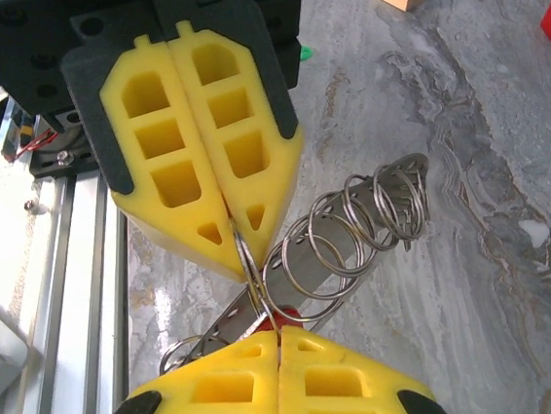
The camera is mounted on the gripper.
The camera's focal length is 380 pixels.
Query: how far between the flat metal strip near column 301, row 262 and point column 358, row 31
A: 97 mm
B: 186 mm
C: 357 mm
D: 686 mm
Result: C
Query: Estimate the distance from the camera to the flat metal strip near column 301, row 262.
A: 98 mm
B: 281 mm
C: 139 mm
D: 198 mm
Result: C
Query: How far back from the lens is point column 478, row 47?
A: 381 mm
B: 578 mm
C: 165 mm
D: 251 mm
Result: A
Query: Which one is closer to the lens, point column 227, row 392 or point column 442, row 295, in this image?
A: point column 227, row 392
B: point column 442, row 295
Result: A
